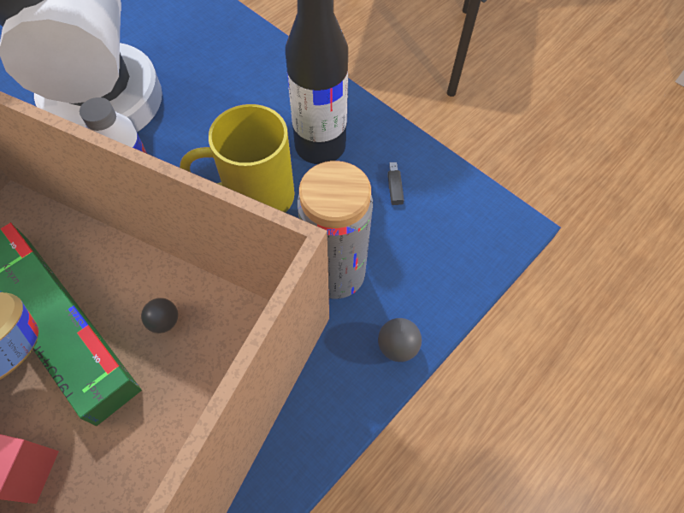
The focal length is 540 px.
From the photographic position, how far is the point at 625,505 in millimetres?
1118

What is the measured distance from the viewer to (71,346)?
1.563 ft

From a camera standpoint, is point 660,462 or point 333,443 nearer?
point 333,443

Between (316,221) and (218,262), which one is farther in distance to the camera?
(218,262)

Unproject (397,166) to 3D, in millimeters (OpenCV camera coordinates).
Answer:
(62, -101, 609)

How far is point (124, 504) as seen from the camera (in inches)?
17.77

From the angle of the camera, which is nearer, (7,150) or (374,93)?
(7,150)

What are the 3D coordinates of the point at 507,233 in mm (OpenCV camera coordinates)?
(177, -24, 580)

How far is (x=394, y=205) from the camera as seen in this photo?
595 millimetres

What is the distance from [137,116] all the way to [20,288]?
0.232m

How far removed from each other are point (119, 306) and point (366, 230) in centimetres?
26.4

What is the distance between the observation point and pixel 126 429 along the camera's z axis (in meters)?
0.479

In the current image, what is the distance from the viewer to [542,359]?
126.1cm

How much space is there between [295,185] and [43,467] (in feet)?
1.169

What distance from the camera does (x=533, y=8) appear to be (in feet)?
5.995

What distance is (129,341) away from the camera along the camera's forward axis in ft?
1.696

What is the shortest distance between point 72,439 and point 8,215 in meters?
0.261

